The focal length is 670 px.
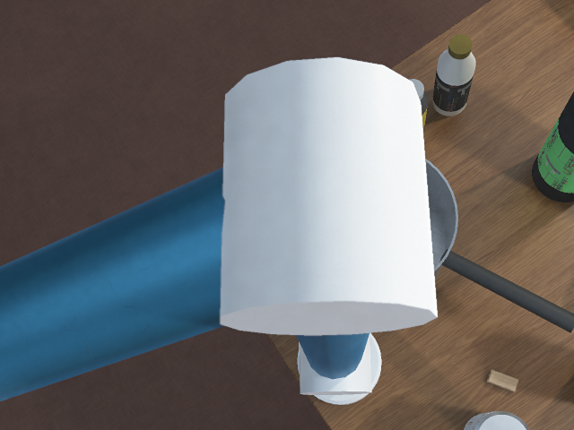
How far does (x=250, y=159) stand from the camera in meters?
0.252

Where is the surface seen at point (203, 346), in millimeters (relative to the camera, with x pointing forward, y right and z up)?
(1719, -215, -337)

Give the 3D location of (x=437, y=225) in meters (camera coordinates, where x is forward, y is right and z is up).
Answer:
(0.959, 0.217, -0.015)

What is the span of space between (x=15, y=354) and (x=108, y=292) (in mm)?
64

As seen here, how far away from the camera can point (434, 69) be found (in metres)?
1.040

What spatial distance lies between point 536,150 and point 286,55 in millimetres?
1099

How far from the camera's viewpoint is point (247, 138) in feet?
0.839

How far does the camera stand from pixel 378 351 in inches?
34.96

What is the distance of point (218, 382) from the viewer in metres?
1.686

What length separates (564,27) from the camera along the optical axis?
1.031 metres

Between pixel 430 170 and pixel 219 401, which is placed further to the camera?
pixel 219 401

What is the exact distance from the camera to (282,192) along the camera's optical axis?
24.0 centimetres

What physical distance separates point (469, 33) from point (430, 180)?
29.2 cm

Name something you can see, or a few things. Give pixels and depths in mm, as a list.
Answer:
- bottle [454, 76]: 904 mm
- block [502, 381]: 878 mm

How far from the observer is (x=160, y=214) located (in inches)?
11.11

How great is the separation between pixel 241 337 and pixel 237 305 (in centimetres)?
150.1

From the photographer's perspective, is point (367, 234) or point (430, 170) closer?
point (367, 234)

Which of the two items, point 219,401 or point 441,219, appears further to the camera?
point 219,401
